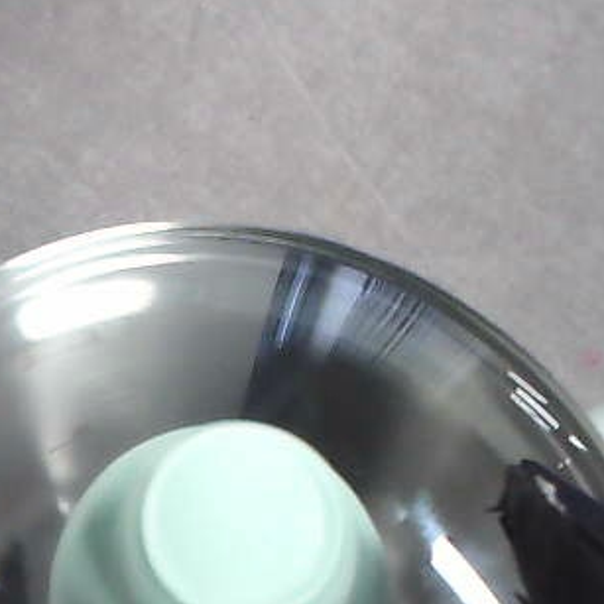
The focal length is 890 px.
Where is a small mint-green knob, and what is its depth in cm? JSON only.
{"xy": [229, 575], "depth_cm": 11.0}
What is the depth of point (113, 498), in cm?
12.2
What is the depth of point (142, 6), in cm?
45.0
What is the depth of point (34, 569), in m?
0.15
